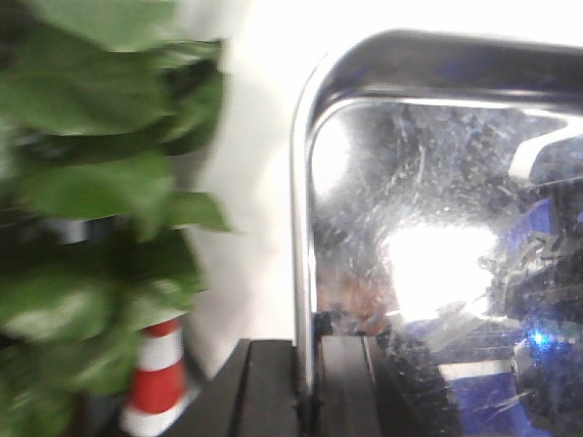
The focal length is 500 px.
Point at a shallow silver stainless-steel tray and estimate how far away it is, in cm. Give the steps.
Location: (401, 110)
Edge pixels: (464, 37), (464, 339)
Span in the image = 339 − 37 = 302 px
True span ≈ 8.7 cm
Depth = focal length × true span ÷ span in the image = 500 × 8.7 ÷ 302 = 14.4 cm
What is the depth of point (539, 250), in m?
0.161
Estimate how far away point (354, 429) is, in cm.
7.8
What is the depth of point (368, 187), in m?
0.150
